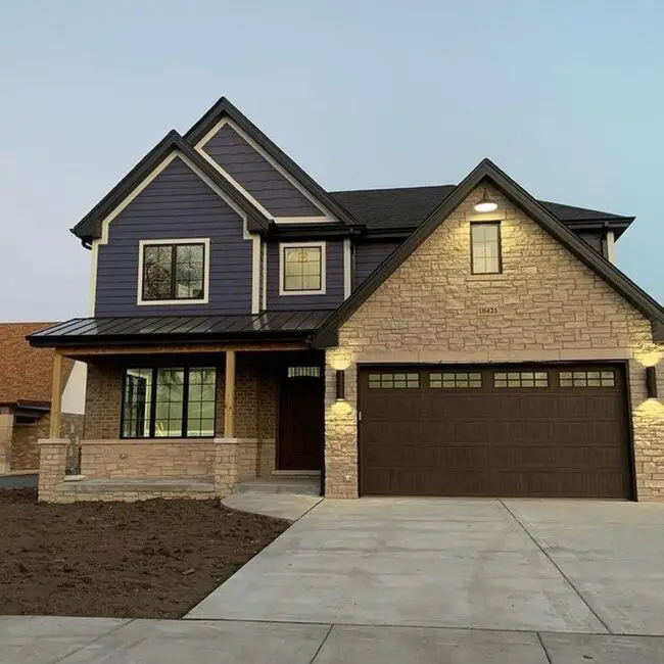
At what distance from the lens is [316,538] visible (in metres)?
8.88

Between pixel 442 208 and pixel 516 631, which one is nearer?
pixel 516 631

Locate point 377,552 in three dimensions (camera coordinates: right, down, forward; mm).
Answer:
(549, 2660, 8008)

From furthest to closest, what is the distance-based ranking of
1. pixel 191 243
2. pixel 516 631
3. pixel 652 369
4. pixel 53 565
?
pixel 191 243
pixel 652 369
pixel 53 565
pixel 516 631

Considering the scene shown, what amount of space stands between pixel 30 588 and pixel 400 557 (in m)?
3.95

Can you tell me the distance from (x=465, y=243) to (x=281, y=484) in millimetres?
5979

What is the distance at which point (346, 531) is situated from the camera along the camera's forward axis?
9312 mm

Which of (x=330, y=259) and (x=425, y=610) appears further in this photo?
(x=330, y=259)

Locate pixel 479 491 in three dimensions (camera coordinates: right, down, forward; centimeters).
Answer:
(276, 299, 1238)

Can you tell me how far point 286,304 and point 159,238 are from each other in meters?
3.33

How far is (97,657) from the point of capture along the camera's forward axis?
452 centimetres

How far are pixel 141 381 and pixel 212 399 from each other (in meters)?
1.78

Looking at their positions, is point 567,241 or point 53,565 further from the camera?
point 567,241

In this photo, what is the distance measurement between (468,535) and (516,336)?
4.80 metres

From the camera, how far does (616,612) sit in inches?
220

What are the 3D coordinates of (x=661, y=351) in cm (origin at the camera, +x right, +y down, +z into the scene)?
(596, 36, 1199)

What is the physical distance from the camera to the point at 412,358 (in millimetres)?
12711

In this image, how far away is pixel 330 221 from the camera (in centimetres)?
1561

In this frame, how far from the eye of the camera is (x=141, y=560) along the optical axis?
7.69 m

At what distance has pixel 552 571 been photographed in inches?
276

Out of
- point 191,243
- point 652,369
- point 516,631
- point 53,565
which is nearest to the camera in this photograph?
point 516,631

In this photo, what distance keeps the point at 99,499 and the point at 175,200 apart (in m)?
6.85

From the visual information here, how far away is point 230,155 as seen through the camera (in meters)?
16.7
